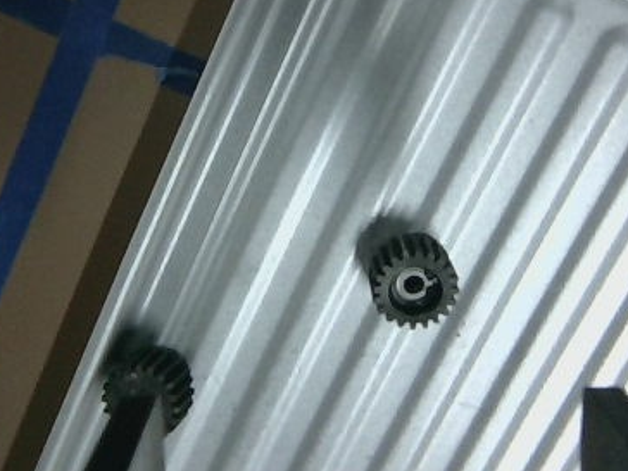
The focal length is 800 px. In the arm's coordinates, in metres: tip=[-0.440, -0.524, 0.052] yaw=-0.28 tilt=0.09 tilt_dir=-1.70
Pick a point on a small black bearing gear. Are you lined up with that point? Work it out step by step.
Small black bearing gear: pixel (414, 280)
Going straight down, the gripper lands at: (353, 319)
Gap right in the picture ≈ 0.015 m
Gap up in the picture ≈ 0.014 m
Picture right, in the arm's axes = (cos(yaw), sin(yaw)) = (cos(-0.28), sin(-0.28)) = (0.961, -0.276)
Picture up, in the arm's axes = (-sin(yaw), cos(yaw)) = (0.276, 0.961)
Move = gap right × picture right + gap up × picture up = 0.015 × (0.961, -0.276) + 0.014 × (0.276, 0.961) = (0.018, 0.009) m
New position = tip + move = (-0.440, -0.524) + (0.018, 0.009) = (-0.422, -0.515) m
Length of the move = √(0.018² + 0.009²) = 0.02012 m
Lined up (within 0.02 m)? 0.02012 ≥ 0.02, so no
